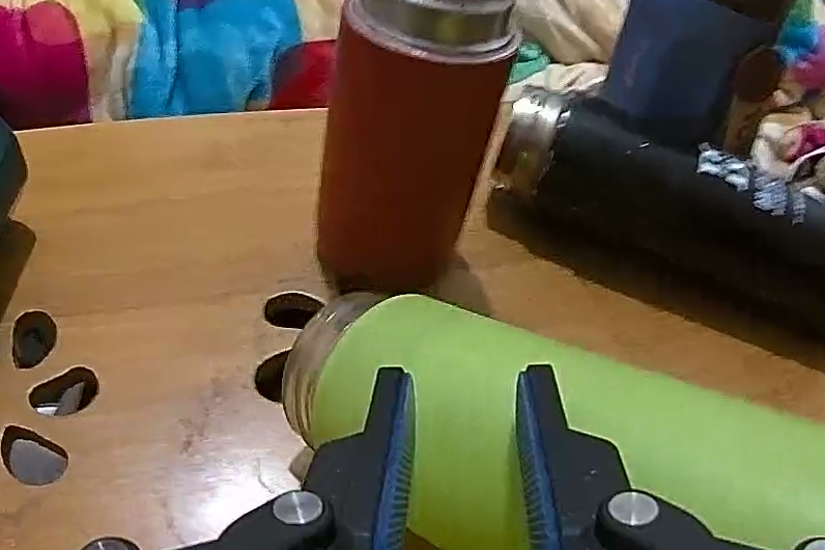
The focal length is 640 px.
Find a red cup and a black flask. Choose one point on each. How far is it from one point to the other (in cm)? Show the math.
Red cup: pixel (413, 126), depth ≈ 19.9 cm
Black flask: pixel (698, 209), depth ≈ 26.8 cm
Difference across the image ≈ 12.1 cm
Depth difference = 26.8 - 19.9 = 6.9 cm
Total distance = √(difference across the image² + depth difference²) = √(12.1² + 6.9²) = 13.9 cm
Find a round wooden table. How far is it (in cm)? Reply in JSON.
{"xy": [159, 219], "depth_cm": 25.1}
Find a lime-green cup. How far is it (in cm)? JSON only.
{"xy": [677, 460], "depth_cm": 10.6}
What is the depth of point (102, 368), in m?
0.193
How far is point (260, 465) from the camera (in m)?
0.186
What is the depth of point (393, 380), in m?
0.112
